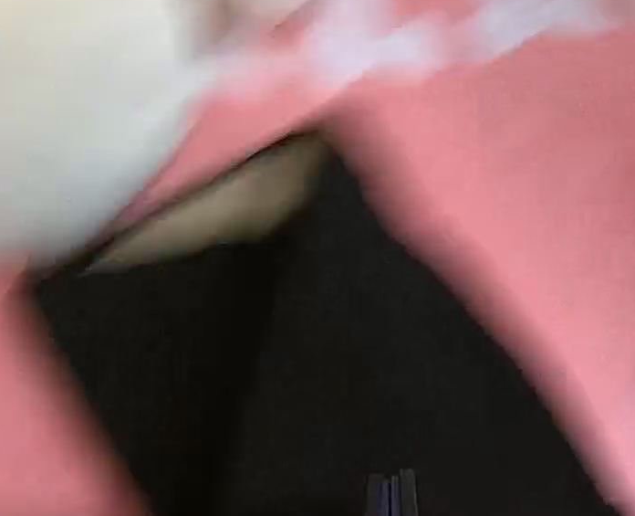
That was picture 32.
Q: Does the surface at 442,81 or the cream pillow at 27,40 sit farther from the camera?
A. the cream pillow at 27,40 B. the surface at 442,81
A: B
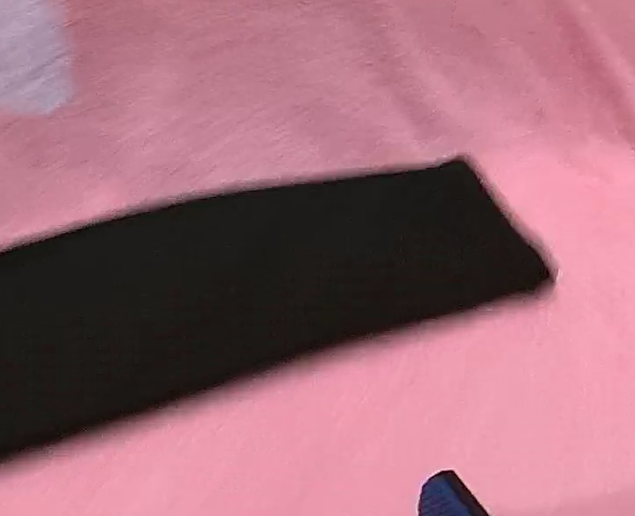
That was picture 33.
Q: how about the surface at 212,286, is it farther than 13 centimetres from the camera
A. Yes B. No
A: A
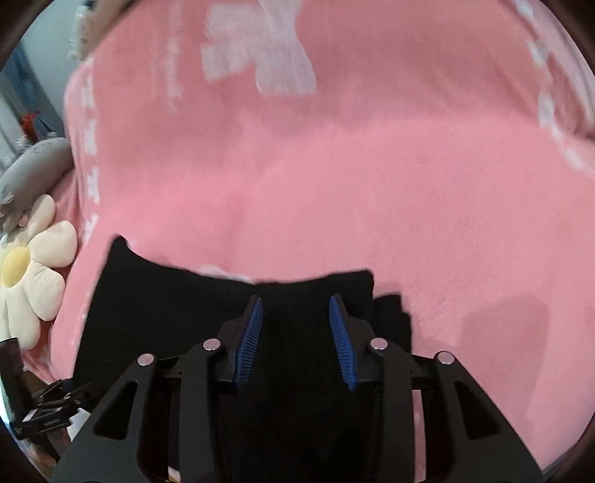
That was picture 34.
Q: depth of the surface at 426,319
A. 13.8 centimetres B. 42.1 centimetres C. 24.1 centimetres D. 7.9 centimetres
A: A
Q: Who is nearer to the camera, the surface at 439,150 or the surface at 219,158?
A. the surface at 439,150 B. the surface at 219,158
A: A
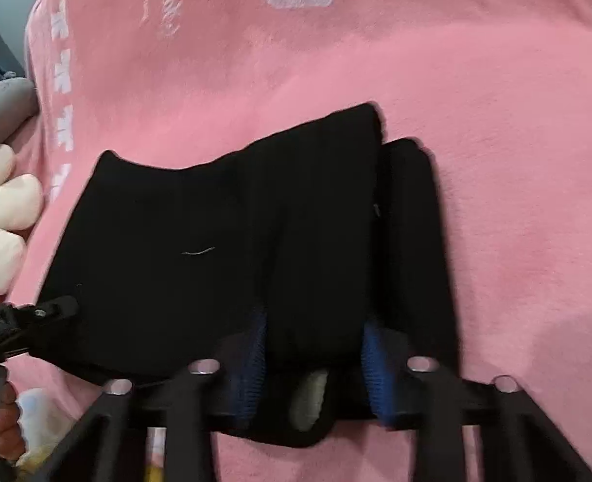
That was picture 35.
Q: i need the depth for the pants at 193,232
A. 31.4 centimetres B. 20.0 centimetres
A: B
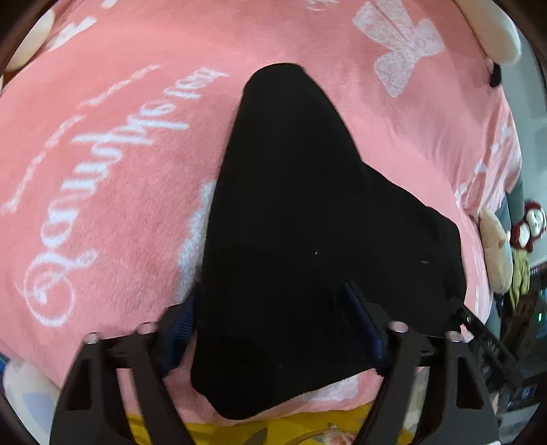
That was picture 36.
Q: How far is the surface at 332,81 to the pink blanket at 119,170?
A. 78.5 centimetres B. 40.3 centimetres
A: B
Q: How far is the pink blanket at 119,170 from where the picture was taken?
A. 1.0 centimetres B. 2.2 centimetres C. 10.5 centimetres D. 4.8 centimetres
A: C
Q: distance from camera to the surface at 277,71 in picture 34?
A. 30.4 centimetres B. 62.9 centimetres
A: A
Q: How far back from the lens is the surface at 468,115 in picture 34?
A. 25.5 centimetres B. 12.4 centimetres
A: A
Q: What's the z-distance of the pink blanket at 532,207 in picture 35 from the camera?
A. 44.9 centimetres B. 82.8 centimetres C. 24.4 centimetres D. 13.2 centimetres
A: D
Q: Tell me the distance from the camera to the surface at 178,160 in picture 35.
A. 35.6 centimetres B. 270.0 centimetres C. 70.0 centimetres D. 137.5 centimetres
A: A
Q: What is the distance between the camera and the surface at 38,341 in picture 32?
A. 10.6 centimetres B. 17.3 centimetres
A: B
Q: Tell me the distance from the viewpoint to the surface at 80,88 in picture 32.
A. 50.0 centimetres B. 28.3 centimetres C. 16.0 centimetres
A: C
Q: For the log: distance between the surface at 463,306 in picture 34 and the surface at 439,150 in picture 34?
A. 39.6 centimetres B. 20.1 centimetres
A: B
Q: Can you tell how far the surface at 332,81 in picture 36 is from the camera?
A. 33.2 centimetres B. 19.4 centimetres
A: A
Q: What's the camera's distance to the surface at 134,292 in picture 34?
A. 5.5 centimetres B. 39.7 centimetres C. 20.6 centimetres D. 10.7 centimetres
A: C
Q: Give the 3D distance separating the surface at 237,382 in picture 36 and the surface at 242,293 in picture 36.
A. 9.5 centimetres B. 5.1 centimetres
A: B
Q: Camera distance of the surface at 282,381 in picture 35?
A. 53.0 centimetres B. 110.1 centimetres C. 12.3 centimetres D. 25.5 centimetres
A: C
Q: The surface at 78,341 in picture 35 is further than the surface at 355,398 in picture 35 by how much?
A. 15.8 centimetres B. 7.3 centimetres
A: B
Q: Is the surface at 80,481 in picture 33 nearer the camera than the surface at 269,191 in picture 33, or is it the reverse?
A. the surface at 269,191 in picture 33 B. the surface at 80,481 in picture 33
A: B
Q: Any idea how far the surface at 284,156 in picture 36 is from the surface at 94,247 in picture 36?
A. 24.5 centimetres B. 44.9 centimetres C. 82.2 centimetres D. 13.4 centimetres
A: D
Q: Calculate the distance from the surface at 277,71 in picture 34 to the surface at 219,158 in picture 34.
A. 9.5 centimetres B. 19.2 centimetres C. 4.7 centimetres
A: B
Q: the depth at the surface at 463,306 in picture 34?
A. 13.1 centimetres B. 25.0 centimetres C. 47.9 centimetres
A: A
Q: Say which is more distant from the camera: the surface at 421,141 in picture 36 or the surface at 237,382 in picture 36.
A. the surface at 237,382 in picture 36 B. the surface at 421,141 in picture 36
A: B
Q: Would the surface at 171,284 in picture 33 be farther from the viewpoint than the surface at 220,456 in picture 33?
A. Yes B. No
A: A
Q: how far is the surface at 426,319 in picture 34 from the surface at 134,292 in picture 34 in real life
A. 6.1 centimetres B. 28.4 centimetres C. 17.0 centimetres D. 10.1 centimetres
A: B
